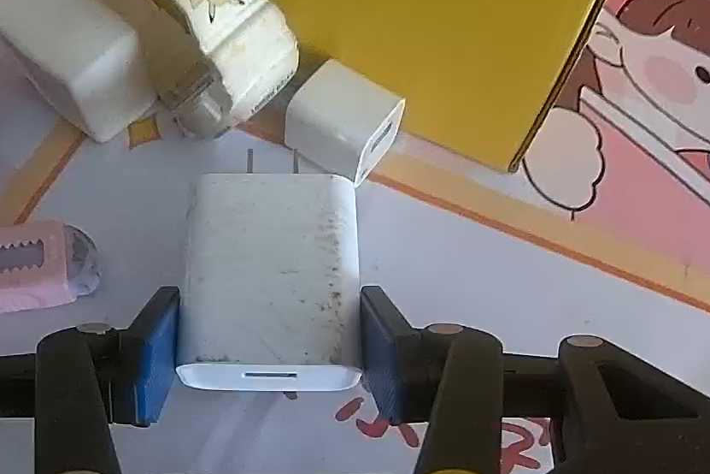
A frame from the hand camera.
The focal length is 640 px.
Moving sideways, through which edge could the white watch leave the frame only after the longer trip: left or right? right
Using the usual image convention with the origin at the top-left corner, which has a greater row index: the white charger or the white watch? the white charger
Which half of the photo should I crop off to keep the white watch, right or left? right
